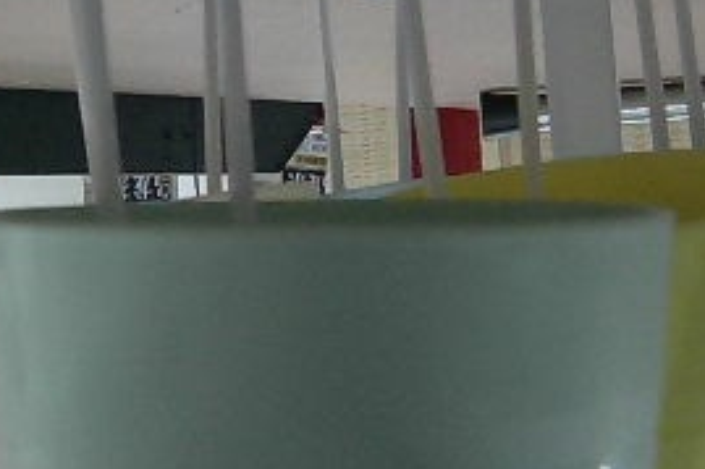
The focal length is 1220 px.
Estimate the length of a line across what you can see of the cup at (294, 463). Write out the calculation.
Actual span ~ 6.2 cm
Endpoints: (3, 463), (651, 463)
Apparent span = 651 - 3 = 648 px
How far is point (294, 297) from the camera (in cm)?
9.9
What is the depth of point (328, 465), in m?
0.100
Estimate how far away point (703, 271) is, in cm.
16.0
